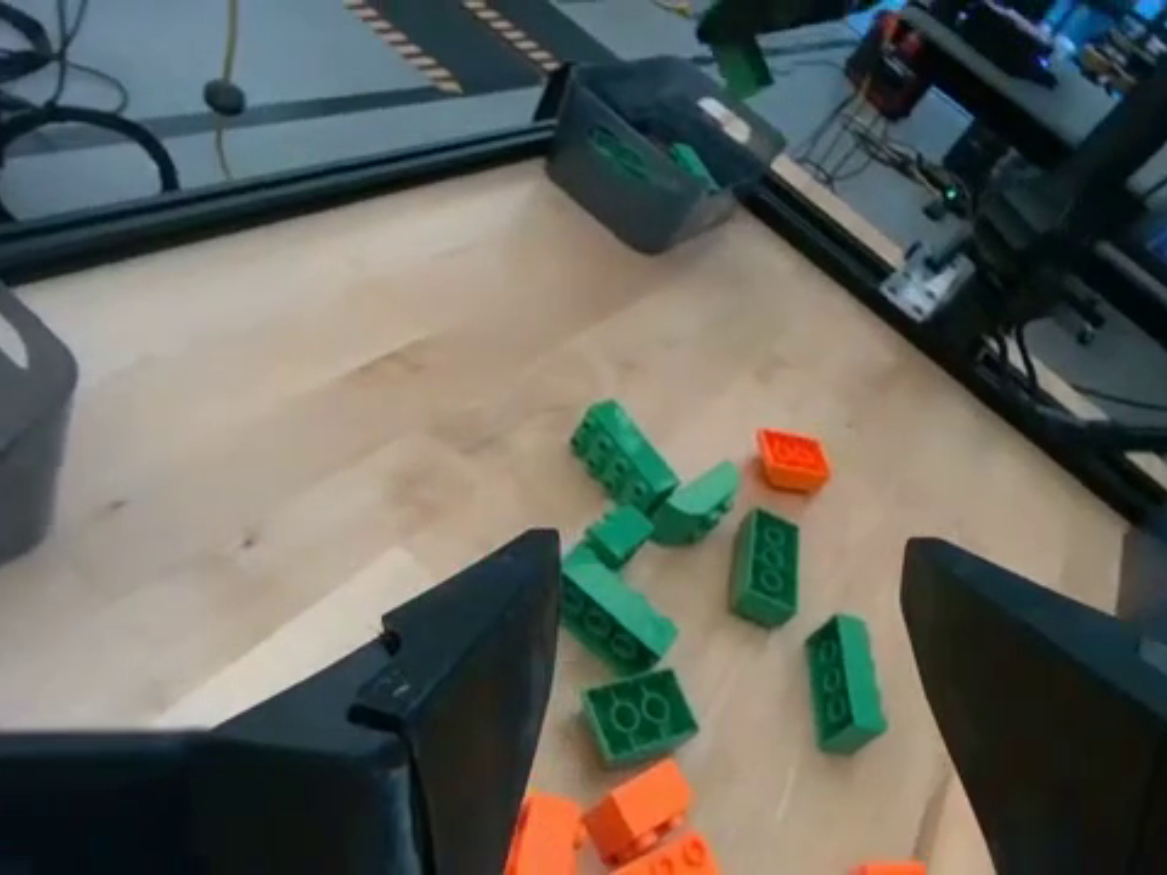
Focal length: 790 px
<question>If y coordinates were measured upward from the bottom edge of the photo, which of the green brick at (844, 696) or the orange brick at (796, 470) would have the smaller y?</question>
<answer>the green brick</answer>
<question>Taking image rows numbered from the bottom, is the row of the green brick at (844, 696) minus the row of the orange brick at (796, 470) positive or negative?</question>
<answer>negative</answer>
